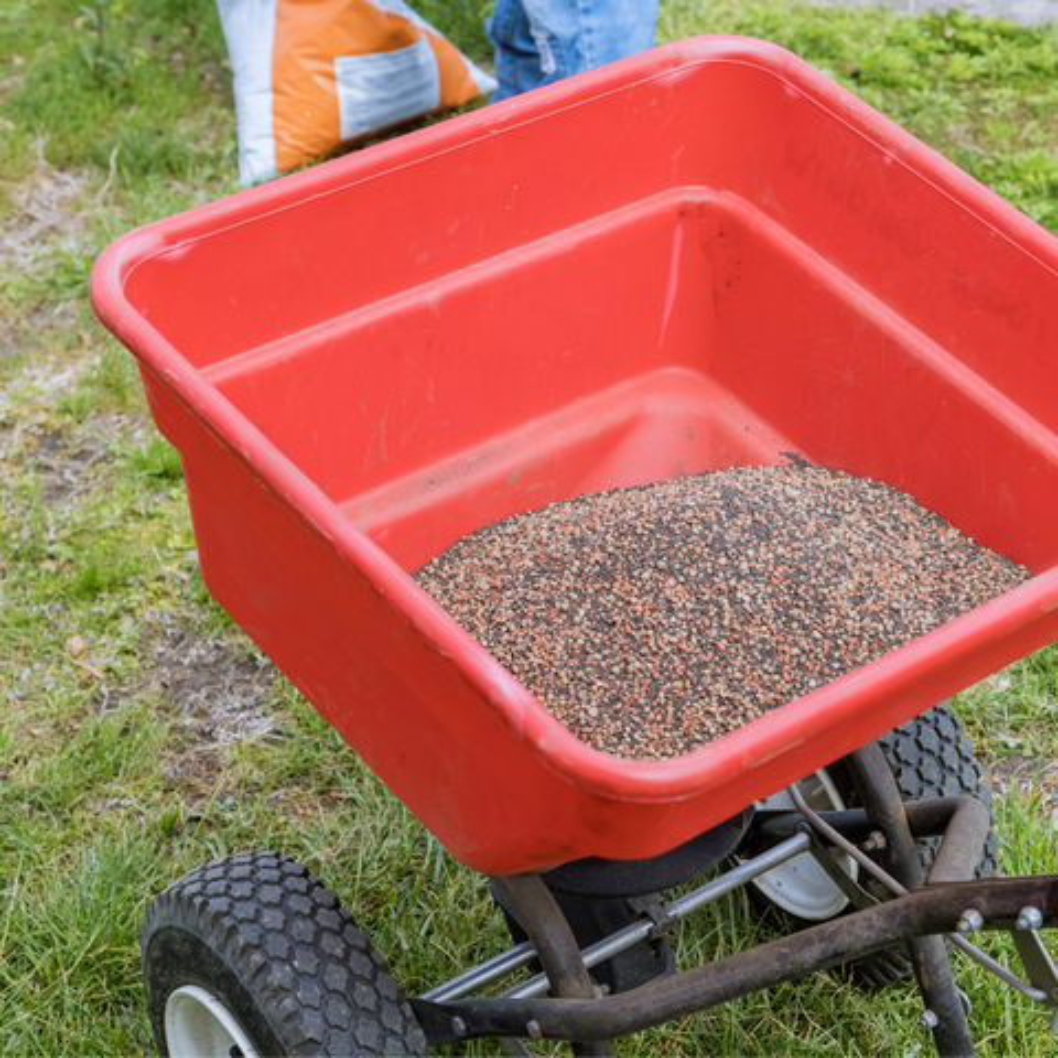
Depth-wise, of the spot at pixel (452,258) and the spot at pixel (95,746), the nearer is the spot at pixel (452,258).
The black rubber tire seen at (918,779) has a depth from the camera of 1.75 meters.
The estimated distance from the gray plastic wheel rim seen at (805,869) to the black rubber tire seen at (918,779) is 0.17 meters.
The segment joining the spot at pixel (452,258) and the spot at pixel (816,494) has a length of 0.39 meters.
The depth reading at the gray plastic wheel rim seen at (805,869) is 1.86 meters.
